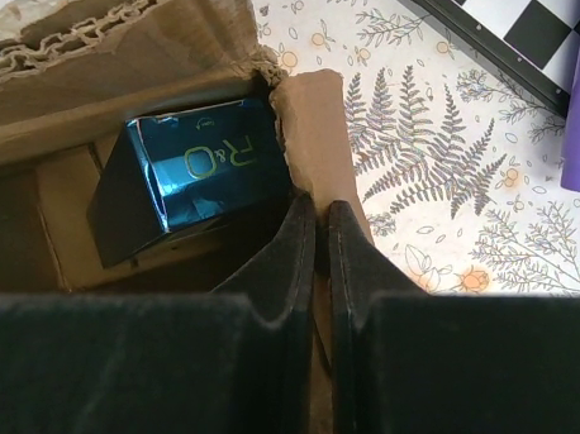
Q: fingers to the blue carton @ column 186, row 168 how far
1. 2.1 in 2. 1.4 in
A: 1
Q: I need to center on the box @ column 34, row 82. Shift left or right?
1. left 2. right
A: 1
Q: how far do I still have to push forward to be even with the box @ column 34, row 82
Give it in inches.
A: 0.3 in
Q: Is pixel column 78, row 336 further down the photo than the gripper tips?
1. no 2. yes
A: 2
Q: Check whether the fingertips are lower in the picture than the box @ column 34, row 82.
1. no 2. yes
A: 2
